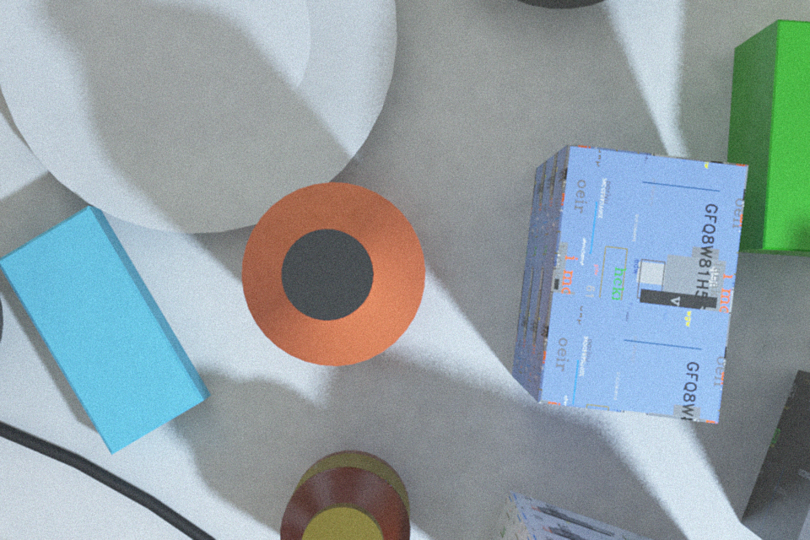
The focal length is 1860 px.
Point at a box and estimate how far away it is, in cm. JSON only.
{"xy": [629, 282], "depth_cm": 63.1}
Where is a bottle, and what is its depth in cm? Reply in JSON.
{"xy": [333, 273], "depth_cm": 60.7}
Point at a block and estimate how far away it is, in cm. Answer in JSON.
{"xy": [104, 328], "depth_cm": 75.5}
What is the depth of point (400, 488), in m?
0.748
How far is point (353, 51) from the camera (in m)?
0.774
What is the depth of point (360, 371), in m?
0.787
